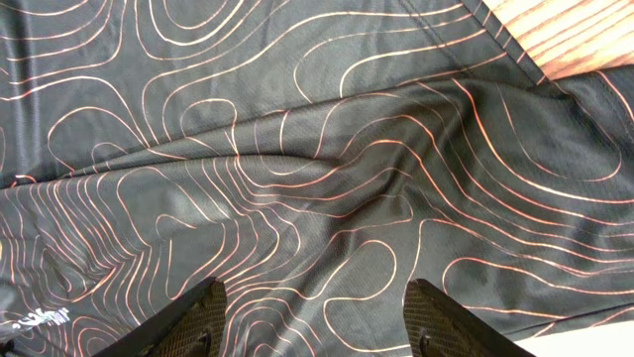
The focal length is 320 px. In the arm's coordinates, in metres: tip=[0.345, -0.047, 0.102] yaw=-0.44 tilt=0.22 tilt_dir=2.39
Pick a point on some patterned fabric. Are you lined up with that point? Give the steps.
Patterned fabric: pixel (318, 152)
Spot straight below the gripper: (353, 172)
Error right in the image ≈ -0.022 m
Error up in the image ≈ 0.011 m
Image right, in the arm's axes = (cos(yaw), sin(yaw)) = (cos(-0.44), sin(-0.44)) = (0.905, -0.426)
Image up, in the arm's axes = (-sin(yaw), cos(yaw)) = (0.426, 0.905)
Move = error right × image right + error up × image up = -0.022 × (0.905, -0.426) + 0.011 × (0.426, 0.905) = (-0.015, 0.019) m
New position = tip + move = (0.345, -0.047) + (-0.015, 0.019) = (0.330, -0.028) m
Distance to move = √((-0.015)² + 0.019²) = 0.024 m
Lined up (within 0.02 m)? 0.024 ≥ 0.02, so no
